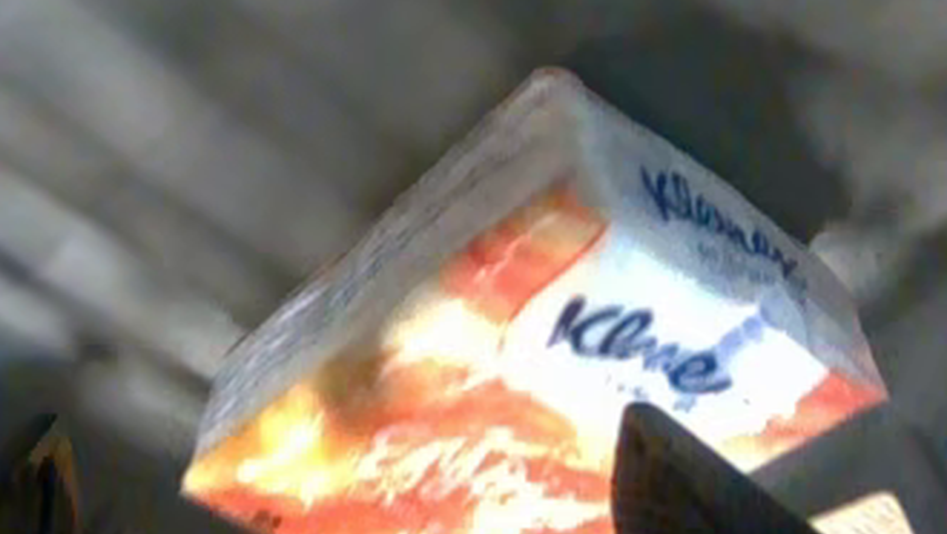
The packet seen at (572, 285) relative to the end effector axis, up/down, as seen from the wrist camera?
Nudge it 0.6in up.
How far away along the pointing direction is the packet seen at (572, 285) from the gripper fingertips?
Estimated 0.3in.
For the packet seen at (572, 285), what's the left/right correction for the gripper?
My estimate is 0.9in right.
